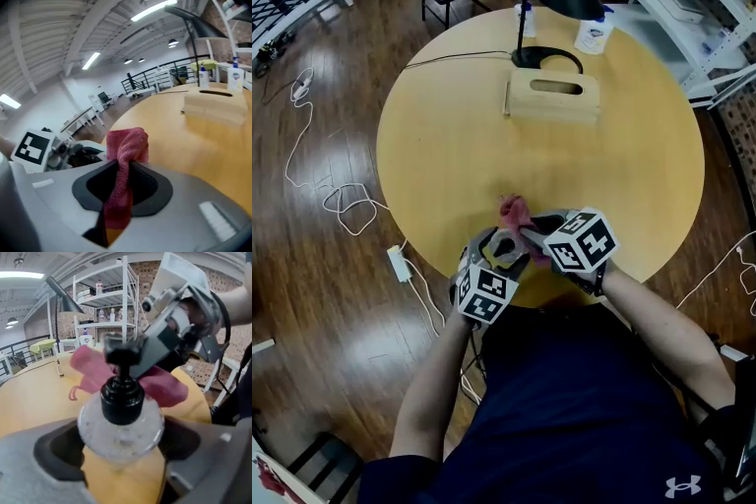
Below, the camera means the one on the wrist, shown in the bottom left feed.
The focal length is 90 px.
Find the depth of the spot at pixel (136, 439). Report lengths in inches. 2.9 in
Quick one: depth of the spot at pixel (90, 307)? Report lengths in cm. 155.2 cm
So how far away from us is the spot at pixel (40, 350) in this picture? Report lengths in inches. 57.4 in
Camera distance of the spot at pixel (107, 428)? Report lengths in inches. 3.0 in
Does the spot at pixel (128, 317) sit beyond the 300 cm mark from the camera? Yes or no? No
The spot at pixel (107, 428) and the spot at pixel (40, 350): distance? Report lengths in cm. 255.8 cm
